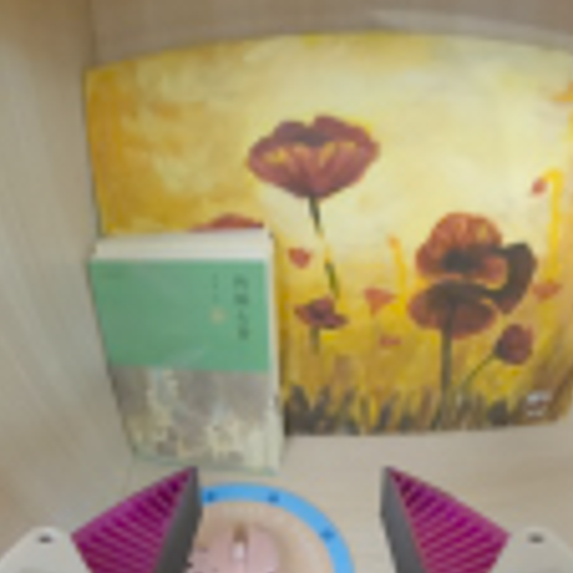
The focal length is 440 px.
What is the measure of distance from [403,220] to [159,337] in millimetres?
241

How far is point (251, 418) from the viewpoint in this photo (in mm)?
417

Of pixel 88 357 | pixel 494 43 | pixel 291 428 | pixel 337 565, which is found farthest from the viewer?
pixel 291 428

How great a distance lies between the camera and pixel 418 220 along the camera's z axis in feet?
1.209

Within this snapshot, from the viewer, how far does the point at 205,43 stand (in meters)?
0.359

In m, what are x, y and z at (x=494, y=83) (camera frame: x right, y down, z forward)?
(0.173, -0.171, 0.313)

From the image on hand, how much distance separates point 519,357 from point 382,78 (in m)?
0.299

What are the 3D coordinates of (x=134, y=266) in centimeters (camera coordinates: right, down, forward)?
(-13.2, -1.8, 37.1)

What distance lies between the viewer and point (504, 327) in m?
0.395

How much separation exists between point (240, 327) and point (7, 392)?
201 mm

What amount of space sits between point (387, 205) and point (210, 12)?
238mm

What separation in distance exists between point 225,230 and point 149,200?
0.078 m

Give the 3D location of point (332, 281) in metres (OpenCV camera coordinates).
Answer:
(0.041, -0.005, 0.401)

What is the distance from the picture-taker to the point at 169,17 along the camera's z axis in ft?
1.136

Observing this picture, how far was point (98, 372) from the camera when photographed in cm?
40.4

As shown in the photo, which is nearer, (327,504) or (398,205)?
(398,205)

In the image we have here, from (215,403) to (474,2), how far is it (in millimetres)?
452

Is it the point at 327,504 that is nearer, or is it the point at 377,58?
the point at 377,58

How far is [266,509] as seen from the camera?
404mm

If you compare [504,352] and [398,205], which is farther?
[504,352]

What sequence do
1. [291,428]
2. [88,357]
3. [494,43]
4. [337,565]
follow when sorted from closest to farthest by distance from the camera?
[494,43] < [337,565] < [88,357] < [291,428]

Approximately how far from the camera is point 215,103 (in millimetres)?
352

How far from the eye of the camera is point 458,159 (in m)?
0.343
